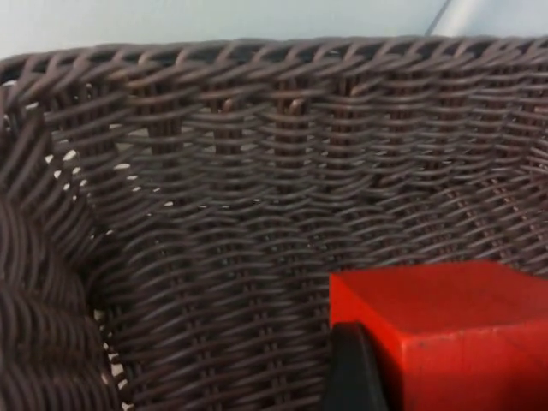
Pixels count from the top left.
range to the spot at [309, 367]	0.182 meters
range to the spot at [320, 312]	0.195 meters
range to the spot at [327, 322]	0.193 meters
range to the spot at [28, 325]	0.128 meters
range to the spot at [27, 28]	0.158 meters
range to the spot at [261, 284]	0.194 meters
